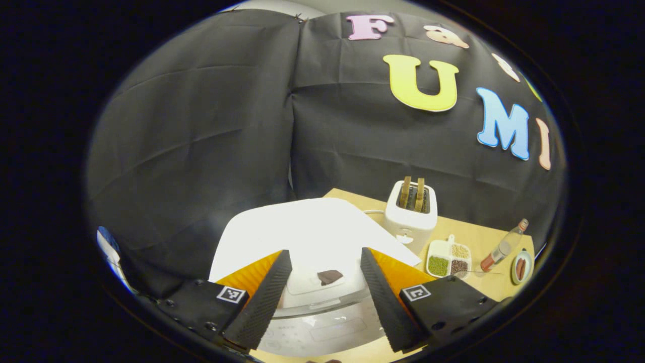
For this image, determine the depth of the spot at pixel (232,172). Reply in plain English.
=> The estimated depth of the spot at pixel (232,172) from the camera is 54.3 cm.
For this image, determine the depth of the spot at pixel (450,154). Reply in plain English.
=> The estimated depth of the spot at pixel (450,154) from the camera is 42.7 cm.
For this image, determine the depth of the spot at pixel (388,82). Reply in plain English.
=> The estimated depth of the spot at pixel (388,82) from the camera is 43.0 cm.
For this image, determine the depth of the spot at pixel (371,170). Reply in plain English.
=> The estimated depth of the spot at pixel (371,170) from the camera is 62.1 cm.
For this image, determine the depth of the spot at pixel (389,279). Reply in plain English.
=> The estimated depth of the spot at pixel (389,279) from the camera is 8.6 cm.
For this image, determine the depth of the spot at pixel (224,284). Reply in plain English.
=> The estimated depth of the spot at pixel (224,284) from the camera is 7.2 cm.
